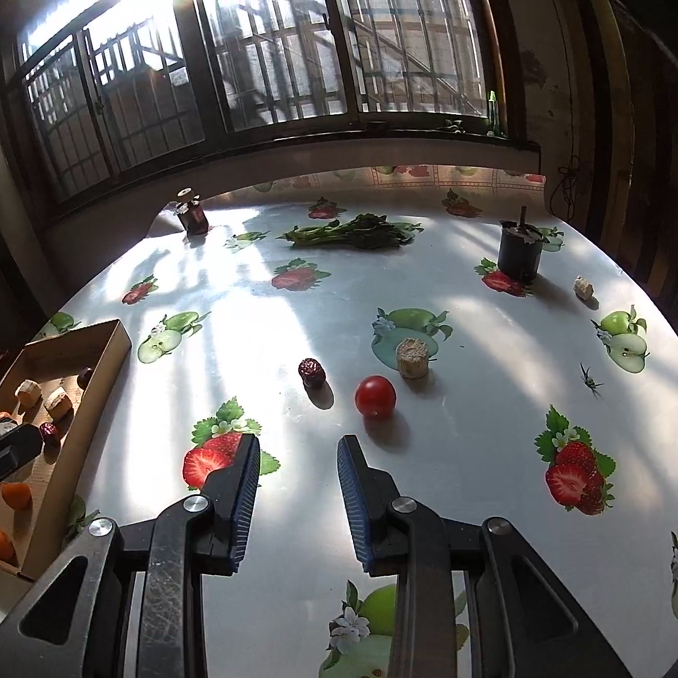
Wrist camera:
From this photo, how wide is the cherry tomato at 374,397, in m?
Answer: 0.030 m, roughly.
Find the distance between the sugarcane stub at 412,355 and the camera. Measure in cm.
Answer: Close to 23.9 cm.
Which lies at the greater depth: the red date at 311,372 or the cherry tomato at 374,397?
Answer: The red date is farther.
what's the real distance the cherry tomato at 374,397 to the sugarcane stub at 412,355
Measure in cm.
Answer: Around 5.2 cm.
